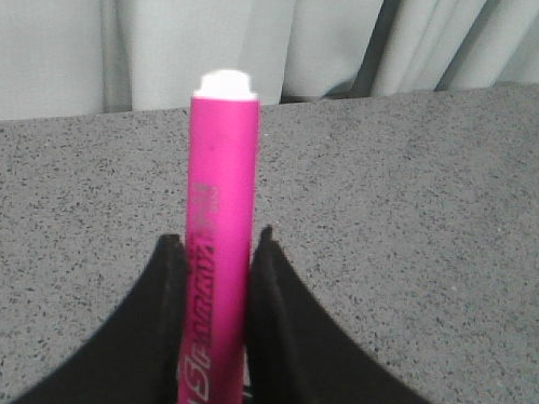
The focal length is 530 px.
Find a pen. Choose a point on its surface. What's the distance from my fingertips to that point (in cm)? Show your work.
Where the fingertips would meet: pixel (219, 277), depth ≈ 11.6 cm
Pen: pixel (220, 214), depth ≈ 9.8 cm
Ahead = object depth − fingertip depth = 9.8 − 11.6 = -1.8 cm
Right of the fingertips ≈ 0.0 cm
Down from the fingertips ≈ -1.7 cm
Straight-line distance = √(ahead² + right² + down²) = √((-1.8)² + 0.0² + (-1.7)²) = 2.5 cm
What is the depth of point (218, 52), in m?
0.382
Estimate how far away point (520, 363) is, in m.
0.297
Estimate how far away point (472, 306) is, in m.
0.321
